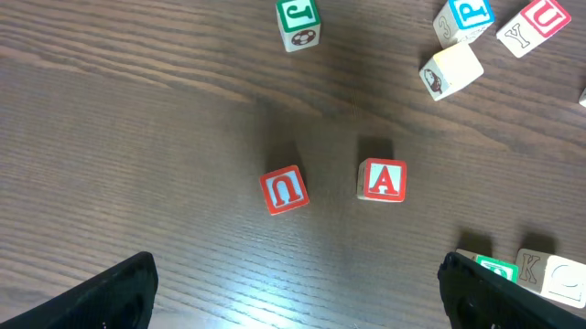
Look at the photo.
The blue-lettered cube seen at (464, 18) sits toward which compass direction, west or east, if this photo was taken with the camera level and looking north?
east
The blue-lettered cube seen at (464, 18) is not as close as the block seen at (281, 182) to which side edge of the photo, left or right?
left
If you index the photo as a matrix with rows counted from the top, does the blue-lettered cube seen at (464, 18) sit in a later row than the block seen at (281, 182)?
no
